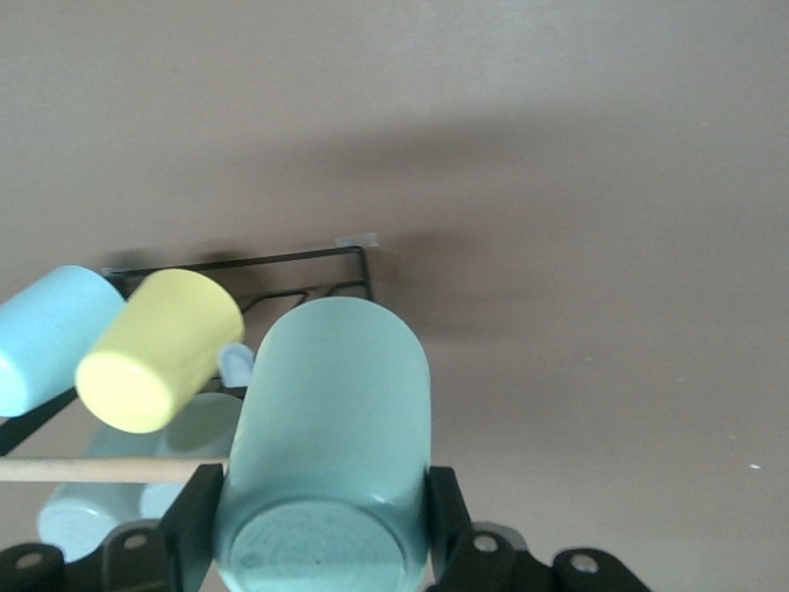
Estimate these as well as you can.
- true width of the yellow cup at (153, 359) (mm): 63
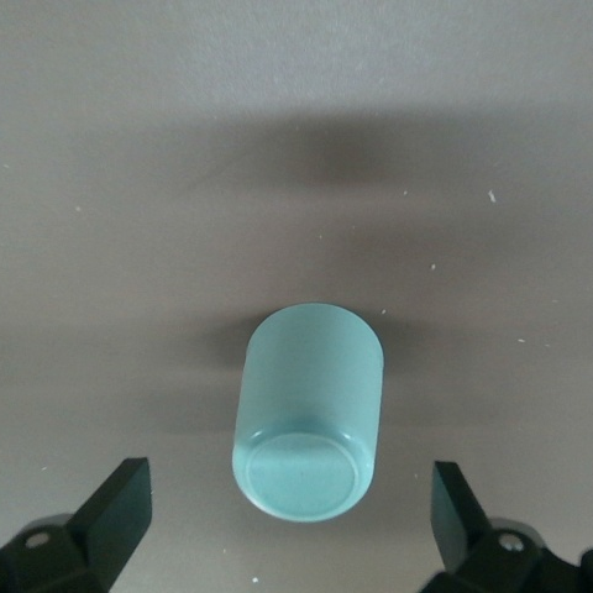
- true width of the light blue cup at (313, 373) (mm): 62
